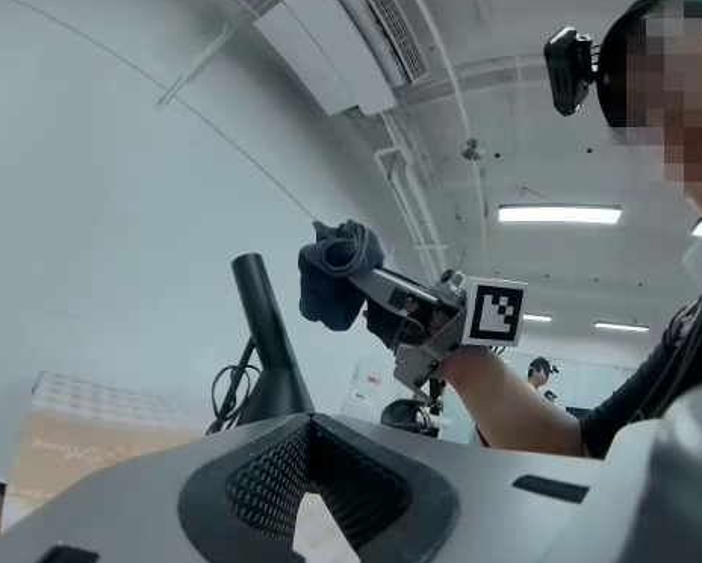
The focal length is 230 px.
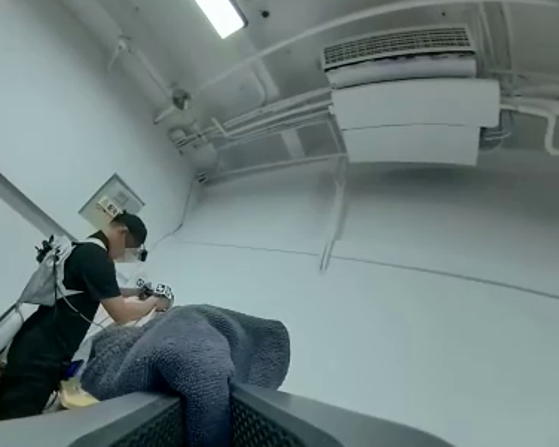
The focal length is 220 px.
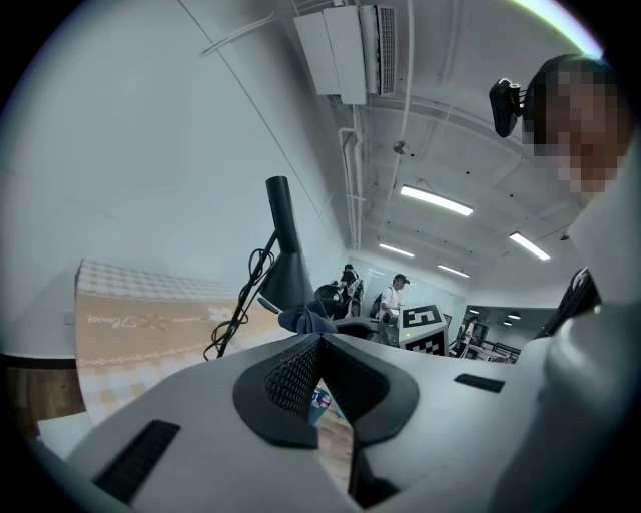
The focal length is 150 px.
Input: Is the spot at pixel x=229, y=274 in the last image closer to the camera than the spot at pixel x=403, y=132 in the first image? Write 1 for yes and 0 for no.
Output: 1
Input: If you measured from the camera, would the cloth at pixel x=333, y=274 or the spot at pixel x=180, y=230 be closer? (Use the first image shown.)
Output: cloth at pixel x=333, y=274
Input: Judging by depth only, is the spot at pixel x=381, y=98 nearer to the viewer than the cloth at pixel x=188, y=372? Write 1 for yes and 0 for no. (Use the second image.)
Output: 0
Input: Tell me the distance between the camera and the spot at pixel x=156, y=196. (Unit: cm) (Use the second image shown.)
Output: 227.4
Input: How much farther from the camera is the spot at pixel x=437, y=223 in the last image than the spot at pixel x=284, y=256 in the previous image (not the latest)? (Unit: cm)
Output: 206.6
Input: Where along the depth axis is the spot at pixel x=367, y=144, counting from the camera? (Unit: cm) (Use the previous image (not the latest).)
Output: 158.2
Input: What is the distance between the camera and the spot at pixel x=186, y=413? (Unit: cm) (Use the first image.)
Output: 69.3
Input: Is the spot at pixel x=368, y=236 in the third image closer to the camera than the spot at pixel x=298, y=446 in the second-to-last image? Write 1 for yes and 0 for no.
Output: 0
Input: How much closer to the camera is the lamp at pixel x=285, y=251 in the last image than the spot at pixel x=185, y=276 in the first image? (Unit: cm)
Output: 64.4
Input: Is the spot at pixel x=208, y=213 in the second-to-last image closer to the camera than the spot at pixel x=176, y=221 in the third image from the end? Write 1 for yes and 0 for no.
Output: 0
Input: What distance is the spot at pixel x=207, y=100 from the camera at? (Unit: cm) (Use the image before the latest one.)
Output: 222.4
